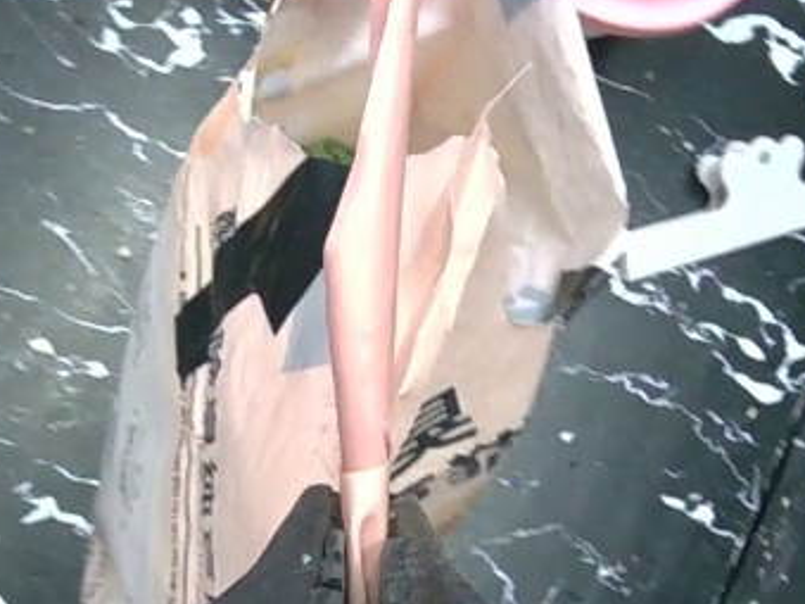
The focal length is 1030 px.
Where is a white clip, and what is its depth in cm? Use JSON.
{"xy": [765, 205], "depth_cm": 46.4}
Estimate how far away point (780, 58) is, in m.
0.483
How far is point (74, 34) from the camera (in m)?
0.405
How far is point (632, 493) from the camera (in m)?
0.450
